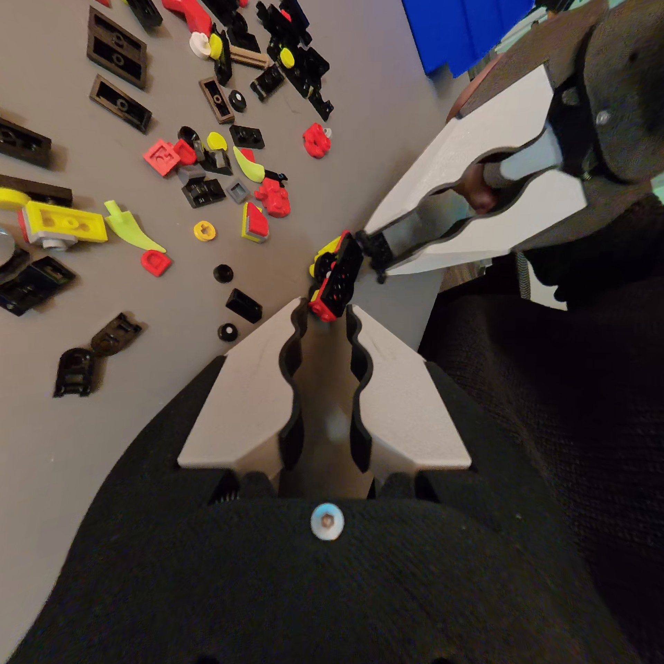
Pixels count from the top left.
Input: How far from the spot at pixel (285, 31) is the spot at pixel (221, 457) in centimeters? Answer in JSON.
Output: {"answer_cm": 21.2}
Input: the depth at the spot at pixel (386, 317) in centimeters? Answer in JSON.
Output: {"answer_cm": 21.9}
Input: Let me know the depth of the spot at pixel (285, 31). Report lengths in centimeters. Answer in JSON.
Output: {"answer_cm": 15.2}
Input: Estimate, in the real 3D scene, the distance from the spot at pixel (386, 317) to the spot at pixel (203, 609). Report lengths in centimeters. Answer in JSON.
Output: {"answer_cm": 19.6}
